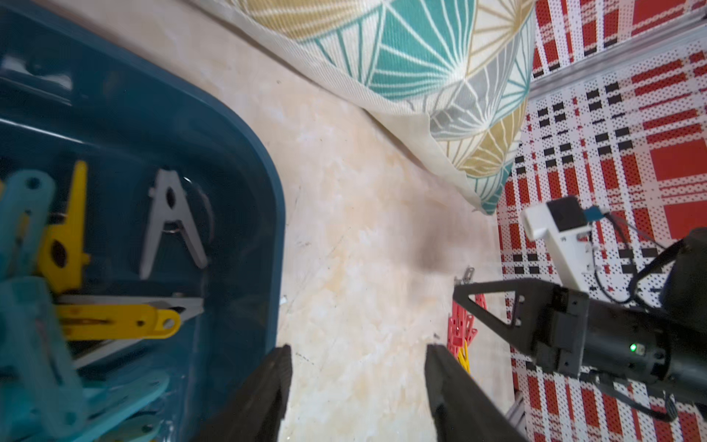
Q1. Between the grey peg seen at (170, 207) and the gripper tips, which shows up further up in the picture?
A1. the grey peg seen at (170, 207)

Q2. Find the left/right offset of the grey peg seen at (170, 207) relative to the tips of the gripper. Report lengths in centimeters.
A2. left by 10.5 cm

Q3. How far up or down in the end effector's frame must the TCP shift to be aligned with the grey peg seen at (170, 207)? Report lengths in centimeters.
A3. up by 3.0 cm

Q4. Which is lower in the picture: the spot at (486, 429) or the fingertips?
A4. the spot at (486, 429)

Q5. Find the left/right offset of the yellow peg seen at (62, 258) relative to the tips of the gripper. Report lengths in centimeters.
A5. left by 13.1 cm

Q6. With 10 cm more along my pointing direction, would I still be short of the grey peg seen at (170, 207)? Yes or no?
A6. no

